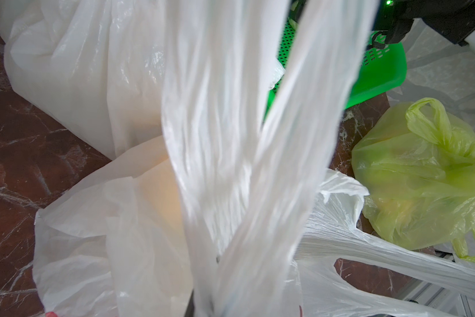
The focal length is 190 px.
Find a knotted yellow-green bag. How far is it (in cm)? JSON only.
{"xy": [421, 159], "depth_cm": 33.7}
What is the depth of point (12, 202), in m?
0.21
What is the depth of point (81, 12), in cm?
15.4
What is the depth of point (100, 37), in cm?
16.1
